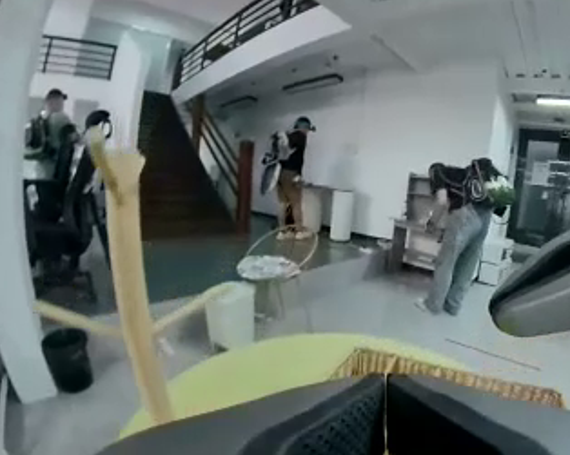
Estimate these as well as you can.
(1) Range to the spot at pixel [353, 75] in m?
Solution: 3.83 metres.
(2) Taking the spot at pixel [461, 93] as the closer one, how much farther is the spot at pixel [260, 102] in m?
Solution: 2.93 metres.
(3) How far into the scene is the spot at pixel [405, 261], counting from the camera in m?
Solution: 3.41 metres.
